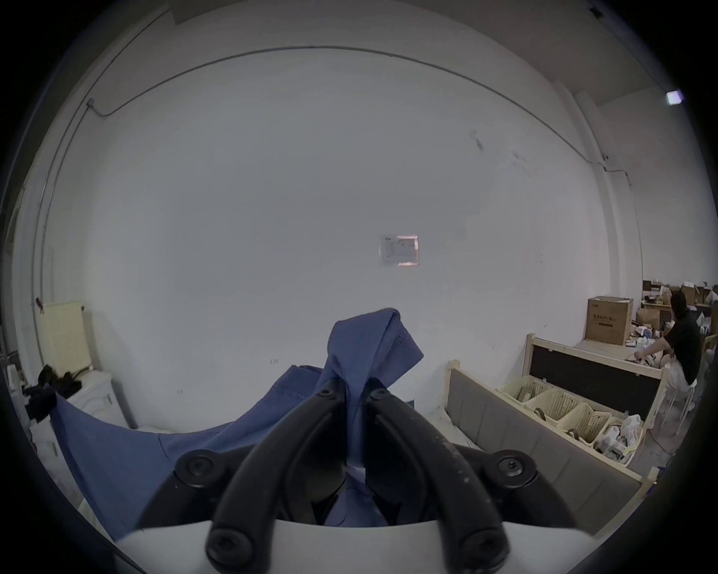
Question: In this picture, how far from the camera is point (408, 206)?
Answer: Around 111.8 cm.

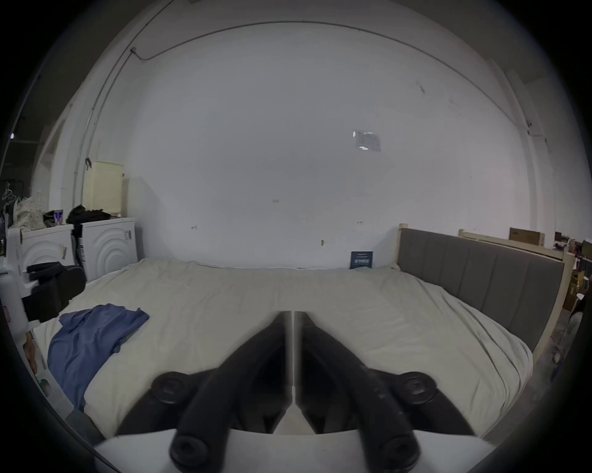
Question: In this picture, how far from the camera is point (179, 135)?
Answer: Around 109.3 cm.

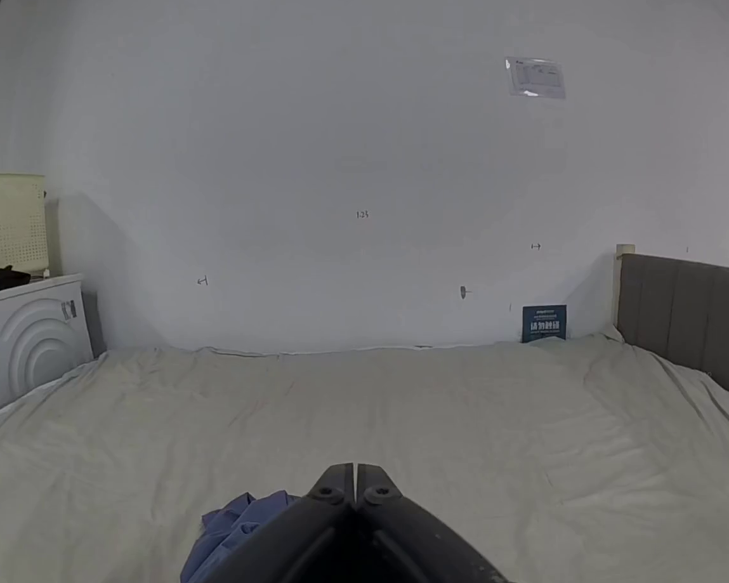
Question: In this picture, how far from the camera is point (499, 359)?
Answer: Around 101.1 cm.

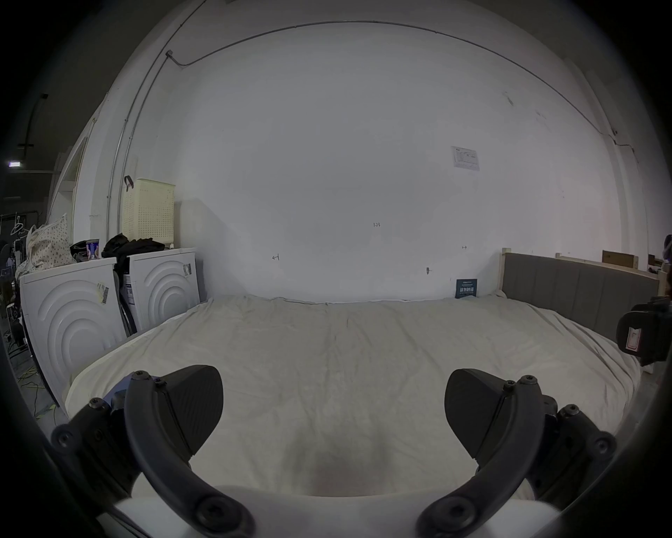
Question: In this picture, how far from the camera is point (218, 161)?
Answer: Around 117.5 cm.

